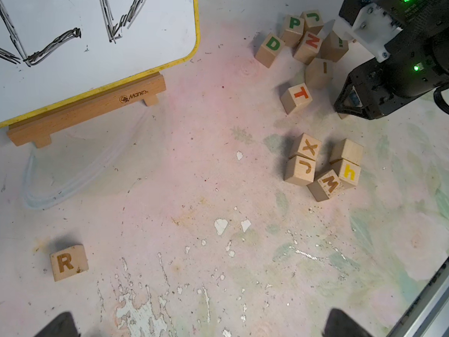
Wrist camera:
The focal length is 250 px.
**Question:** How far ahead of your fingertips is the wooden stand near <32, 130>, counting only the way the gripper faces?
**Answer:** 22.0 cm

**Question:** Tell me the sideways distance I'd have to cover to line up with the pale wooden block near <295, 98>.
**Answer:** right 13.9 cm

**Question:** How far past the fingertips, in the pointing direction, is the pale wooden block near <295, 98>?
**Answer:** 31.1 cm

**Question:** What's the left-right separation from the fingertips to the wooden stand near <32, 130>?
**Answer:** left 19.3 cm

